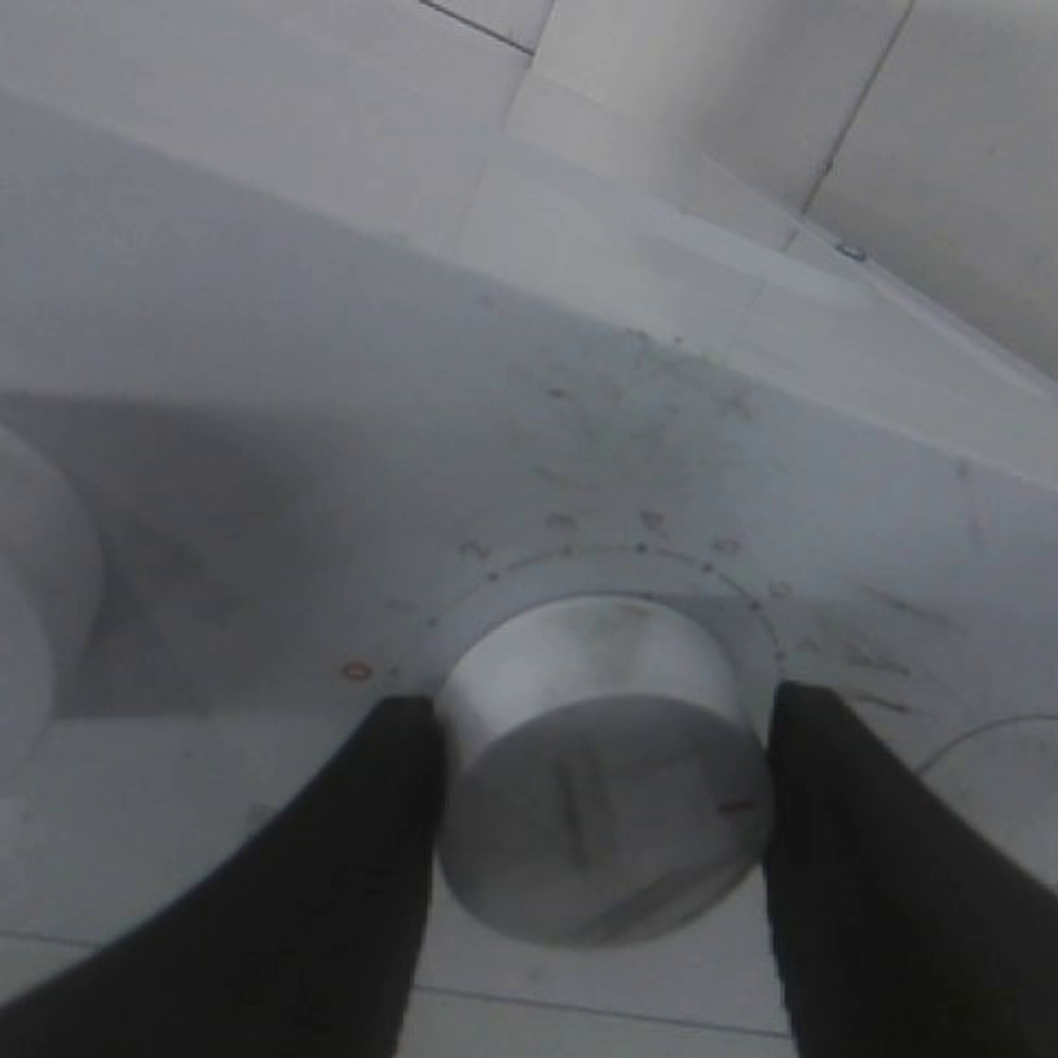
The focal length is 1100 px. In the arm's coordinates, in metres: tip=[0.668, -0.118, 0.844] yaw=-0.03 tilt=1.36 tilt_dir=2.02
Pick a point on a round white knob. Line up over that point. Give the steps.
Round white knob: pixel (596, 730)
Spot straight below the gripper: (596, 772)
Gap right in the image ≈ 0.010 m
Gap up in the image ≈ -0.001 m
Image right, in the arm's axes = (cos(yaw), sin(yaw)) = (cos(-0.03), sin(-0.03)) = (1.000, -0.030)
Image up, in the arm's axes = (-sin(yaw), cos(yaw)) = (0.030, 1.000)
Move = gap right · image right + gap up · image up = 0.010 · (1.000, -0.030) + (-0.001) · (0.030, 1.000) = (0.010, -0.001) m
Goal = tip + move = (0.668, -0.118) + (0.010, -0.001) = (0.678, -0.119) m
Distance to move = √(0.010² + (-0.001)²) = 0.010 m
Lined up before the move (within 0.02 m)? 0.010 < 0.02, so yes
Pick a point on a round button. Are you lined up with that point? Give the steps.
Round button: pixel (1026, 805)
Spot straight below the gripper: (596, 772)
Gap right in the image ≈ -0.003 m
Gap up in the image ≈ 0.010 m, after correcting for the viewing angle (in raw pixels, the point is below the landing spot)
Image right, in the arm's axes = (cos(yaw), sin(yaw)) = (cos(-0.03), sin(-0.03)) = (1.000, -0.030)
Image up, in the arm's axes = (-sin(yaw), cos(yaw)) = (0.030, 1.000)
Move = gap right · image right + gap up · image up = -0.003 · (1.000, -0.030) + 0.010 · (0.030, 1.000) = (-0.003, 0.010) m
Goal = tip + move = (0.668, -0.118) + (-0.003, 0.010) = (0.665, -0.108) m
Distance to move = √((-0.003)² + 0.010²) = 0.010 m
Lined up (within 0.02 m)? 0.010 < 0.02, so yes
